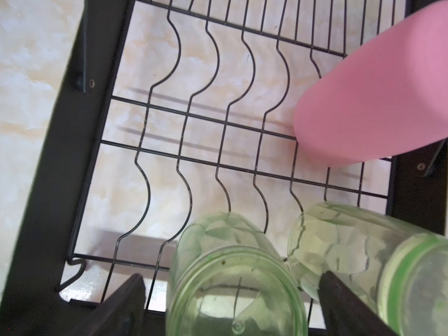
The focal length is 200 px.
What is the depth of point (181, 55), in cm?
19.7
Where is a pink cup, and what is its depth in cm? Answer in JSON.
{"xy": [423, 82], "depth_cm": 9.3}
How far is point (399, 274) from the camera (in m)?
0.100
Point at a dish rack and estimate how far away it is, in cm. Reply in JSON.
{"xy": [40, 314], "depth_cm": 13.2}
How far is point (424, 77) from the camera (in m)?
0.092
